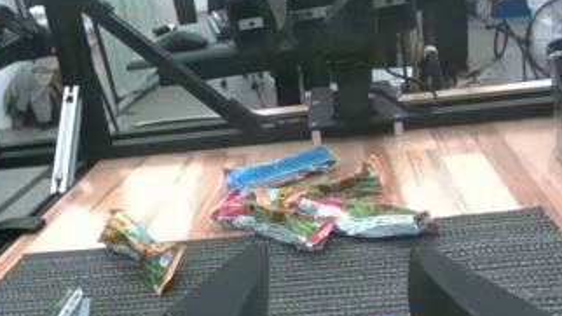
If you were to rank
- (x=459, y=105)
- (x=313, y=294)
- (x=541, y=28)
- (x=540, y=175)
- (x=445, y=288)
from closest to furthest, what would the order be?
1. (x=445, y=288)
2. (x=313, y=294)
3. (x=540, y=175)
4. (x=459, y=105)
5. (x=541, y=28)

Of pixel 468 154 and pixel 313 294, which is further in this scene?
pixel 468 154

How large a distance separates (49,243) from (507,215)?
1.445 feet

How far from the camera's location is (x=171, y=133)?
82.9 cm

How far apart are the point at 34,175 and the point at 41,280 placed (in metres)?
0.372

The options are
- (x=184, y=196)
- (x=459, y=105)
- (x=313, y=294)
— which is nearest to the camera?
(x=313, y=294)

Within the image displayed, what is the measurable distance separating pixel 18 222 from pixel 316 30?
377mm

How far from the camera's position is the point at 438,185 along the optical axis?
58.2cm

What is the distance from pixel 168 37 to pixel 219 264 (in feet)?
3.061

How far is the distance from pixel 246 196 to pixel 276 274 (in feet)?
0.414

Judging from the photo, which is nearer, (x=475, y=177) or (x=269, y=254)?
(x=269, y=254)

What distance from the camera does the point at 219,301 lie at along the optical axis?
8.0cm

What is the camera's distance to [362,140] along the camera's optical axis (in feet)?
2.436

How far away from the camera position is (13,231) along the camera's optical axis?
603 mm

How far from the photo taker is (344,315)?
395mm

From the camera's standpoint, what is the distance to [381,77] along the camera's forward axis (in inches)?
30.40

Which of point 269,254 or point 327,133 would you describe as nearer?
point 269,254

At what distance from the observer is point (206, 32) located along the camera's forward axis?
54.22 inches

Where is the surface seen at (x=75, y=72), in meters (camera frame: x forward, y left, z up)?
(0.771, 0.276, 0.115)

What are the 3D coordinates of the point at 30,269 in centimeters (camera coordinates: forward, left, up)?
(52.1, 23.0, -10.3)

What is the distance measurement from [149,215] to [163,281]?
0.155m

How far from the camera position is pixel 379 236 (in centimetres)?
48.4

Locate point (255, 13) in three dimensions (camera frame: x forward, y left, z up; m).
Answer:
(0.592, 0.026, 0.150)
